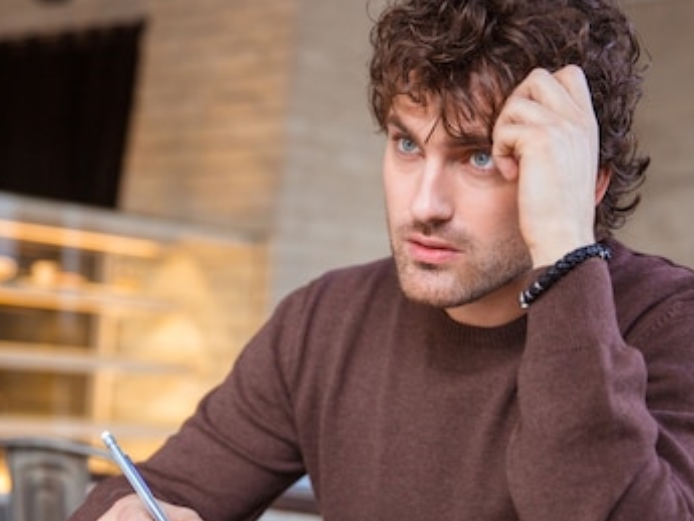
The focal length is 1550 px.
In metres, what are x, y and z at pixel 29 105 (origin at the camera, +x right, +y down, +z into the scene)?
(-1.63, -0.80, 7.93)

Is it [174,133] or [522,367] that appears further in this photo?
[174,133]

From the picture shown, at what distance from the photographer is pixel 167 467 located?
70.9 inches

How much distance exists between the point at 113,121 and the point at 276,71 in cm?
101

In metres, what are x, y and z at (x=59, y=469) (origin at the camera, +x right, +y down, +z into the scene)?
(-0.57, 0.42, 3.05)

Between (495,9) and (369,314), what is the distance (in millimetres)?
392

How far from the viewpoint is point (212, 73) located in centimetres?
727

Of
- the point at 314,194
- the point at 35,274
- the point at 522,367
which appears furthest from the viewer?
the point at 314,194

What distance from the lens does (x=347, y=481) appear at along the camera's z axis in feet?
5.72

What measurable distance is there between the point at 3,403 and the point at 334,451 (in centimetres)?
432

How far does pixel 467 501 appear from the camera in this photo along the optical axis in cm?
164

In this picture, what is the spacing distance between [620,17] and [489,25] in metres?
0.19

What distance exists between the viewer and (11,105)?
8.03 meters

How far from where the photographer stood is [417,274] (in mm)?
1624

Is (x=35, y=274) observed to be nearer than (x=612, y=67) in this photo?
No

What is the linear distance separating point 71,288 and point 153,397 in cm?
81

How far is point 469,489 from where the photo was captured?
5.38 feet

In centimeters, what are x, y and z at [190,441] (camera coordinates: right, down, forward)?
(-19, 21, 183)

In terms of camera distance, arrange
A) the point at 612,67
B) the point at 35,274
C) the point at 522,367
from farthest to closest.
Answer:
the point at 35,274, the point at 612,67, the point at 522,367

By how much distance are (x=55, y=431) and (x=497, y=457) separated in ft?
15.2

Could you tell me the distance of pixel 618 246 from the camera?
1.80m

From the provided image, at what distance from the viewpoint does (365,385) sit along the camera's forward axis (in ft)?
5.84
